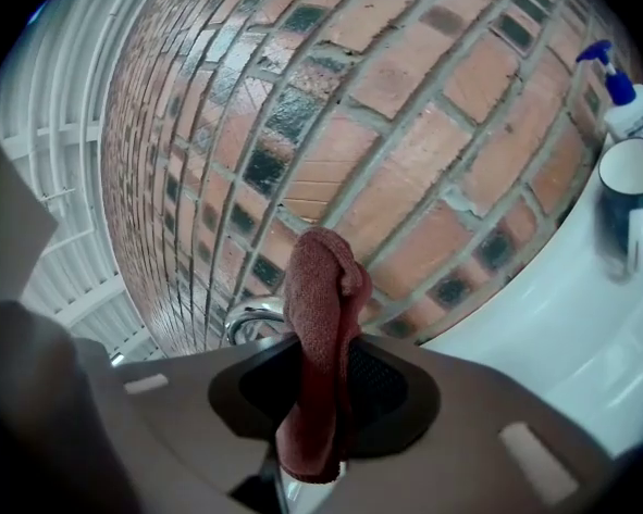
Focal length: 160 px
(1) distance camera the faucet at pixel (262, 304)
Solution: 13.0 centimeters
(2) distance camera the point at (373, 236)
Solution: 15.5 centimeters
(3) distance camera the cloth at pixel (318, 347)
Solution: 8.6 centimeters
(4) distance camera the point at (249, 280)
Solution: 24.4 centimeters
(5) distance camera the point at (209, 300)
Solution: 32.7 centimeters
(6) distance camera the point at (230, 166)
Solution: 17.4 centimeters
